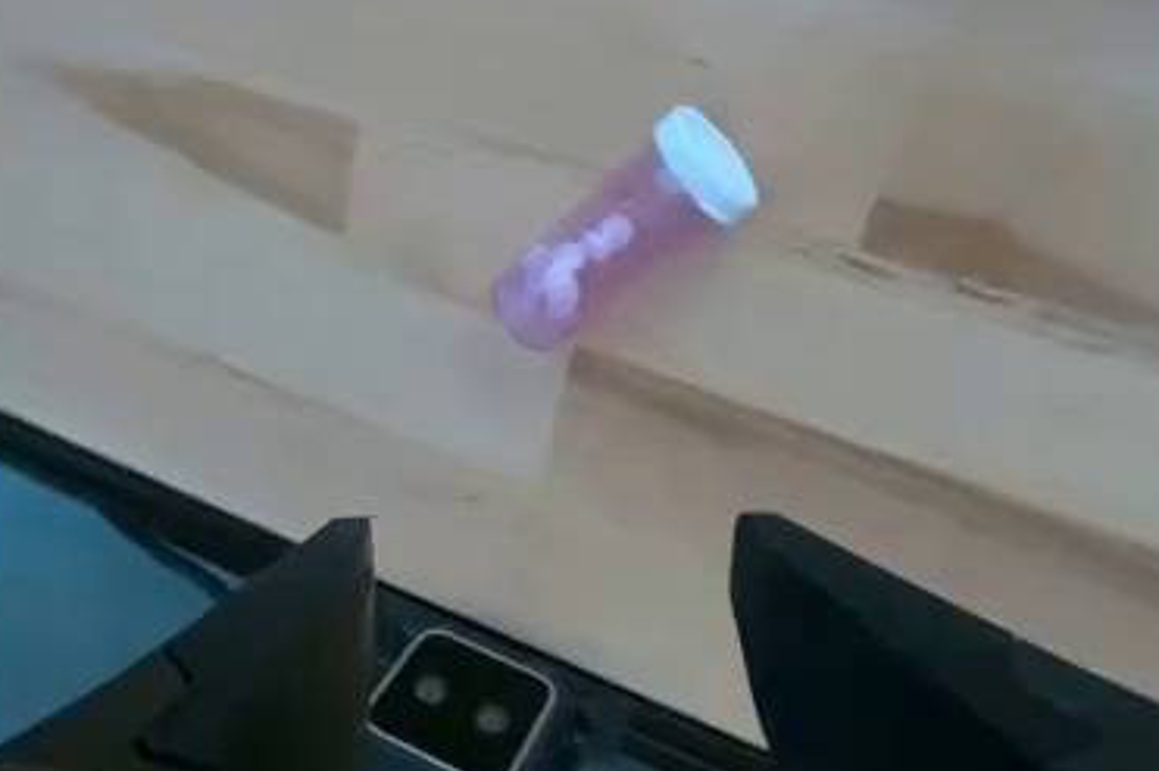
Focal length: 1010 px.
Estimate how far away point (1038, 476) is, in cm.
22.4
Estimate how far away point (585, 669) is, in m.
0.289
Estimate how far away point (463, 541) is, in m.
0.292
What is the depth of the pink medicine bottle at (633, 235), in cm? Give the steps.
Physical size ≈ 7.2 cm
Edges: (524, 345), (730, 139)
Size in the image = √((730 − 524)² + (345 − 139)²) = 291 px
Depth = focal length × physical size / size in the image = 1010 × 7.2 / 291 = 25.0 cm
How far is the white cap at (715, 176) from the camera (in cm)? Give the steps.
Physical size ≈ 2.8 cm
Edges: (658, 119), (751, 212)
Size in the image = √((751 − 658)² + (212 − 119)²) = 132 px
Depth = focal length × physical size / size in the image = 1010 × 2.8 / 132 = 21.4 cm
